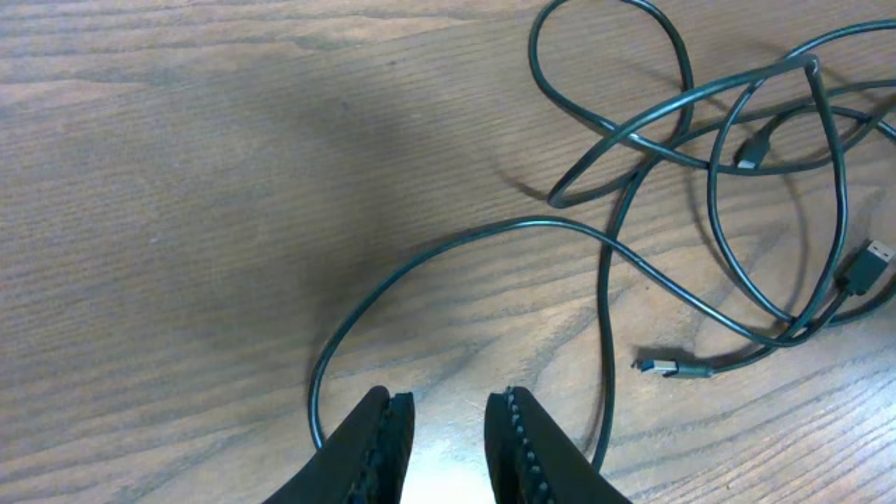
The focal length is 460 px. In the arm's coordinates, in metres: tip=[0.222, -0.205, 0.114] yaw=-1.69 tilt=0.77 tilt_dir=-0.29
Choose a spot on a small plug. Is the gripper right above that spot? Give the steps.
Small plug: at (870, 263)
Going straight down, the gripper lands at: (405, 402)
Error right in the image ≈ 0.265 m
Error up in the image ≈ 0.078 m
Image right, in the arm's axes = (cos(yaw), sin(yaw)) = (cos(-1.69), sin(-1.69)) = (-0.119, -0.993)
Image up, in the arm's axes = (-sin(yaw), cos(yaw)) = (0.993, -0.119)
Move = error right × image right + error up × image up = 0.265 × (-0.119, -0.993) + 0.078 × (0.993, -0.119) = (0.046, -0.272) m
Target = tip + move = (0.222, -0.205) + (0.046, -0.272) = (0.268, -0.477) m
Distance to move = √(0.046² + (-0.272)²) = 0.276 m
Lined up (within 0.02 m)? 0.276 ≥ 0.02, so no
